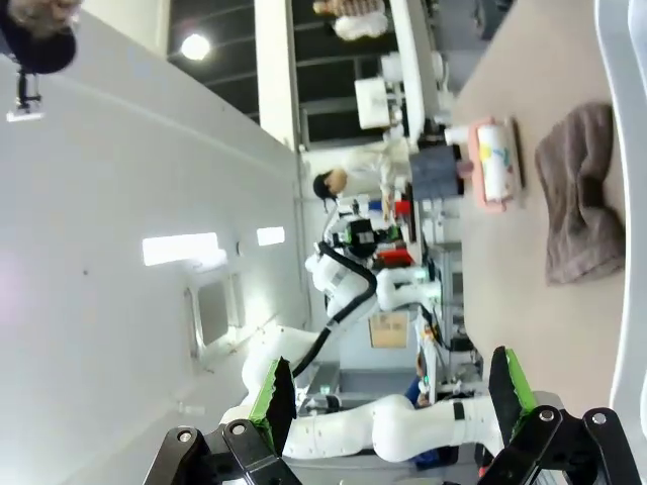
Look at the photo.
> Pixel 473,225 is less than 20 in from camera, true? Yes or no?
no
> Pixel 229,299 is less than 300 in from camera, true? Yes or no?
yes
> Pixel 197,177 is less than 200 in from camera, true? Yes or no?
yes
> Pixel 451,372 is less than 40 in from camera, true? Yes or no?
no
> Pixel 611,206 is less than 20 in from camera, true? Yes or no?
yes
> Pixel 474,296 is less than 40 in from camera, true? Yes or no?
yes
